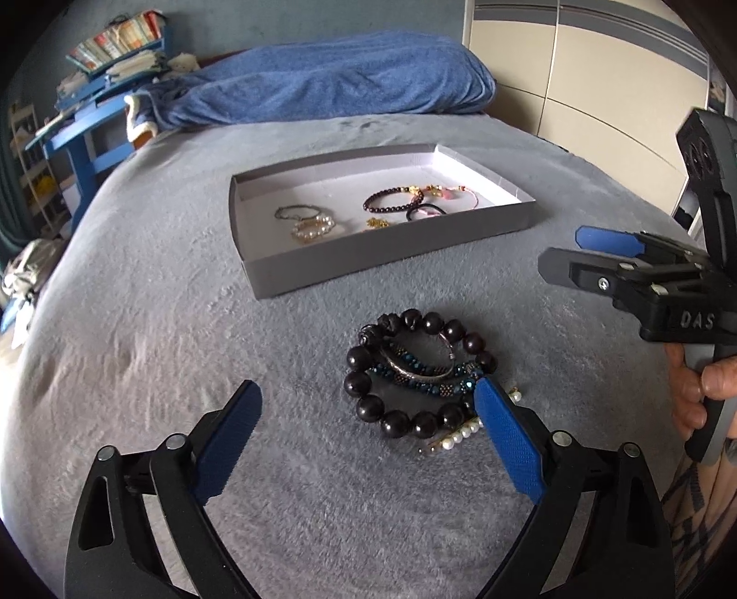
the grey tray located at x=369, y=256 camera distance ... 20.7 cm
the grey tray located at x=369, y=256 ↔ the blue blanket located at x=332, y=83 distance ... 89.6 cm
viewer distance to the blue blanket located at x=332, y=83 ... 73.8 cm
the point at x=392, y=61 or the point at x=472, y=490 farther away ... The point at x=392, y=61
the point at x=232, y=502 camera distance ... 10.0 cm
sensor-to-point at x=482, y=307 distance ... 19.3 cm
